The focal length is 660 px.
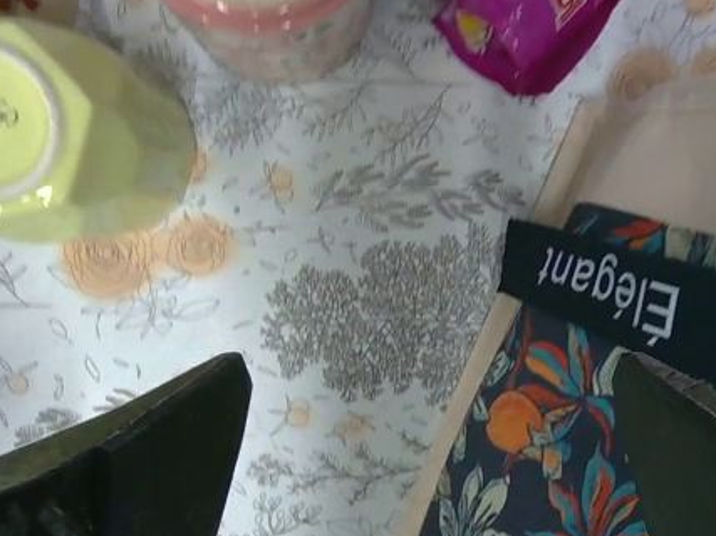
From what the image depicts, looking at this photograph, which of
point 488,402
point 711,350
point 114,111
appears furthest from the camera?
point 488,402

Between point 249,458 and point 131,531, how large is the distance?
0.831 ft

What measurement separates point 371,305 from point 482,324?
5.9cm

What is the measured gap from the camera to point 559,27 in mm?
261

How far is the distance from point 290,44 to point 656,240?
0.150 meters

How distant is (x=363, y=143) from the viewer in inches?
12.84

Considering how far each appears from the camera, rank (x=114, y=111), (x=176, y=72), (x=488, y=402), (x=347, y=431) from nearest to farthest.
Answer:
(x=114, y=111) < (x=488, y=402) < (x=176, y=72) < (x=347, y=431)

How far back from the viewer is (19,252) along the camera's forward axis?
0.325 m

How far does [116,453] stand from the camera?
93 millimetres

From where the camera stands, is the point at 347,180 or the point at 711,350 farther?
the point at 347,180

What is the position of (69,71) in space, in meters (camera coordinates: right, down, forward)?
(-0.088, -0.061, 0.215)

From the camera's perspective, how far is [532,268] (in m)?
0.298

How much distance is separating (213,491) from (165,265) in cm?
21.3

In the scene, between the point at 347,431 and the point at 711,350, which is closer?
the point at 711,350

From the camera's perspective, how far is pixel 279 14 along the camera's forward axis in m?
0.208

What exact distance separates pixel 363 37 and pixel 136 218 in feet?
0.441

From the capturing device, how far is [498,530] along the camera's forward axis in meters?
0.256

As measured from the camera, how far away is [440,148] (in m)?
0.328

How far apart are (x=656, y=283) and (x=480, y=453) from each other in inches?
4.48

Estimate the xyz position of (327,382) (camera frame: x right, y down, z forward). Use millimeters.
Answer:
(-15, 59, 340)

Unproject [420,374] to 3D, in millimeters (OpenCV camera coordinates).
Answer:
(33, 56, 341)

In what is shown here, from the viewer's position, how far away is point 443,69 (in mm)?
323
